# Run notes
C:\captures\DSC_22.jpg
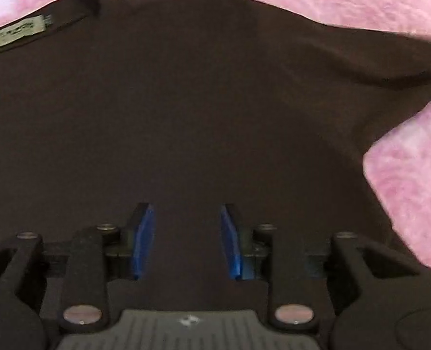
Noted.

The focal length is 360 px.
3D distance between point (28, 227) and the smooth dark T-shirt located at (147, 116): 118 mm
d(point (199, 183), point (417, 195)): 215 mm
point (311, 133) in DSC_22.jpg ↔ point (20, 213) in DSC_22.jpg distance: 226 mm
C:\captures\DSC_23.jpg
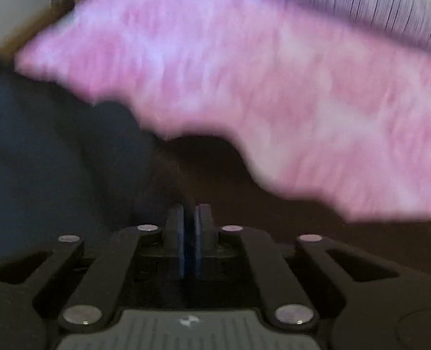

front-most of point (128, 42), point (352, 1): point (128, 42)
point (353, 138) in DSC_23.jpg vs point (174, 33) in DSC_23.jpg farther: point (174, 33) in DSC_23.jpg
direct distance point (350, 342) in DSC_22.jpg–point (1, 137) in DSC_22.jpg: 245 mm
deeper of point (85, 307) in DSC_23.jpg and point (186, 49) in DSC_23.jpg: point (186, 49) in DSC_23.jpg
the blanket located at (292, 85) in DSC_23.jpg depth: 358 mm
